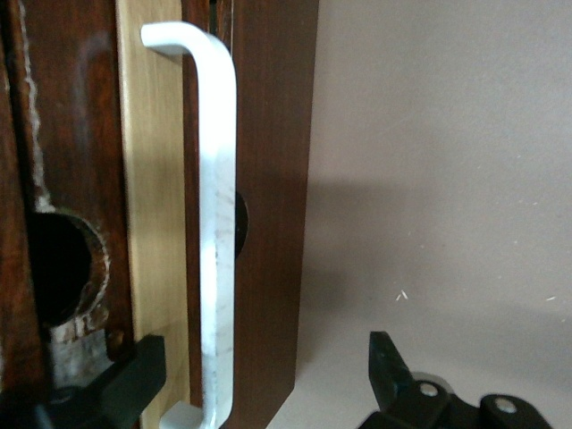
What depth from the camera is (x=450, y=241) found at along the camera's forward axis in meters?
0.233

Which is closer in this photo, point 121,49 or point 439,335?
point 121,49

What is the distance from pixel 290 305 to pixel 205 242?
16.2 cm

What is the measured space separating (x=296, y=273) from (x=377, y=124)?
127mm

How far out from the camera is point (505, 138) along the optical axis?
0.209 meters

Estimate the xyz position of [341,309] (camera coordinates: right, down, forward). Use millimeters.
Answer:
(42, 73, 277)

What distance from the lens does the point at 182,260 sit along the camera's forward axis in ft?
0.501

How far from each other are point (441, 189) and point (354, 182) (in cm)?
5.9

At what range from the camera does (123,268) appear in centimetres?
12.7

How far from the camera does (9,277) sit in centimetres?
9.5

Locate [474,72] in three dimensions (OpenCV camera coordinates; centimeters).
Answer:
(11.3, -8.9, 21.0)

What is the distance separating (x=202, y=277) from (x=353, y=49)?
0.193 meters

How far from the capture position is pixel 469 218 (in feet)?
0.738

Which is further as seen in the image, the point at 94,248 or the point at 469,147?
the point at 469,147

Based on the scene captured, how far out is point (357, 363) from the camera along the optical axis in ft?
0.918

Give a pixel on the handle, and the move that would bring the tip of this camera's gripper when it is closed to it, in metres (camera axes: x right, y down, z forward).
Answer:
(217, 231), offset (-0.015, -0.057, -0.040)

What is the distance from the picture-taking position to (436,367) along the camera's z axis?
252 millimetres

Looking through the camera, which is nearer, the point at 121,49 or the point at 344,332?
the point at 121,49
